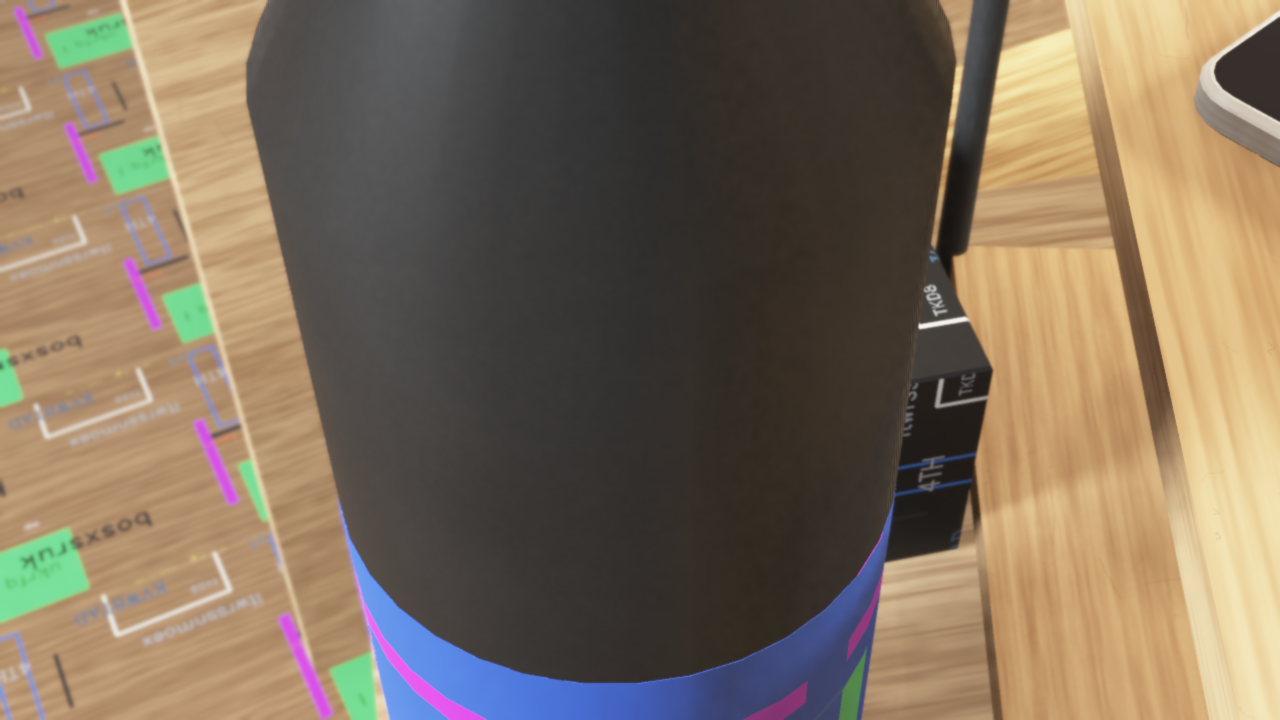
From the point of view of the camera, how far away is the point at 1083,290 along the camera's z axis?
0.494m

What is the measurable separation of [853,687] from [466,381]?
113 mm

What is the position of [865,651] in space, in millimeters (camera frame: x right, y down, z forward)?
(37, 48, 281)

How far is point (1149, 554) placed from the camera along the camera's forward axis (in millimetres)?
430

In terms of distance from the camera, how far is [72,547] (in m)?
1.231

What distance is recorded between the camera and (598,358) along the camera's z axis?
0.192 m

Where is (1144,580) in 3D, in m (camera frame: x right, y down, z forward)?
(0.125, 0.055, 0.425)

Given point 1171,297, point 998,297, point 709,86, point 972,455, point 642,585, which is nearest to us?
point 709,86

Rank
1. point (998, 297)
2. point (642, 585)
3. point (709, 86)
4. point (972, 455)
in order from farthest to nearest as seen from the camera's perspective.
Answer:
1. point (998, 297)
2. point (972, 455)
3. point (642, 585)
4. point (709, 86)

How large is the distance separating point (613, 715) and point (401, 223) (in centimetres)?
9.2

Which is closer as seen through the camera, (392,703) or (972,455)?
(392,703)

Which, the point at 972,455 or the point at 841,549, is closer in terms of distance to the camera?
the point at 841,549

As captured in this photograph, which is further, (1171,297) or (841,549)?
(1171,297)

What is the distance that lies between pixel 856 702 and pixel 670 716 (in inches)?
2.08

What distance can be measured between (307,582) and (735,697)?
873 millimetres

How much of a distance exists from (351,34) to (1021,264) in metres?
0.347

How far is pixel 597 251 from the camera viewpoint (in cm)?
18.2

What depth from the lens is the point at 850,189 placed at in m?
0.190

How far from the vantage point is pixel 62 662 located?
1.165m

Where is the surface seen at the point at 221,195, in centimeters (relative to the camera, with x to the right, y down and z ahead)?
(-20.9, -8.2, 85.4)

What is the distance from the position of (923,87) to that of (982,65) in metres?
0.266

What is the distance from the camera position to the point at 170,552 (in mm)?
1227

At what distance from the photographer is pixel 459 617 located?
23.8 cm
